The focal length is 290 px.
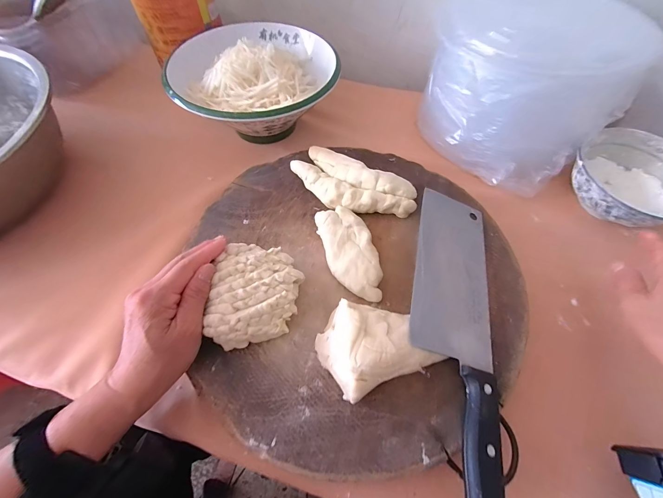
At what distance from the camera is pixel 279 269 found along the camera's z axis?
275 mm

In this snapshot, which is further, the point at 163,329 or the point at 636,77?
the point at 636,77

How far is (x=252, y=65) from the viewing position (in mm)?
387

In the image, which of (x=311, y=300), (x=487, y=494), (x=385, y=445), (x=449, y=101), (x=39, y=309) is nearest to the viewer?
(x=487, y=494)

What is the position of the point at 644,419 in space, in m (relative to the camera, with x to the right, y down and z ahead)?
(0.273, 0.149, 0.255)

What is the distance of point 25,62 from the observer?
38.8cm

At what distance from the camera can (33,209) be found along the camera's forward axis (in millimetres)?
387

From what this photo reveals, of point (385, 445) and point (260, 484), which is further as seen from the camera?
point (260, 484)

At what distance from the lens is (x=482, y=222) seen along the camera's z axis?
1.109 ft

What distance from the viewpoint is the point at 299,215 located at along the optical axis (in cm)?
34.5

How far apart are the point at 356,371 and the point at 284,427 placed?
7.5 centimetres

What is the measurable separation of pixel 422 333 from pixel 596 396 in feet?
0.676

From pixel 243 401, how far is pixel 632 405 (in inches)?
13.74

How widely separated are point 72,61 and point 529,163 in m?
0.767

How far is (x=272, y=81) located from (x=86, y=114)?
296 mm

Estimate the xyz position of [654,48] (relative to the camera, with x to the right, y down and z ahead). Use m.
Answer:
(0.346, -0.215, 0.313)

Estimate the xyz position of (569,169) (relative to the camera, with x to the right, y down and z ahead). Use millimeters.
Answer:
(323, -108, 395)

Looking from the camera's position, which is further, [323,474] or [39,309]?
[39,309]

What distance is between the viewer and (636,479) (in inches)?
8.72

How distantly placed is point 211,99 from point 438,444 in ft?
1.512

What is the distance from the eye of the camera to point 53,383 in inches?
11.15

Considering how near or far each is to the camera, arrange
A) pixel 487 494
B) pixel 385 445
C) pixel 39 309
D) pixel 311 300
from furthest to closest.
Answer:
pixel 39 309 → pixel 311 300 → pixel 385 445 → pixel 487 494

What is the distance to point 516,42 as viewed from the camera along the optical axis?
351 millimetres
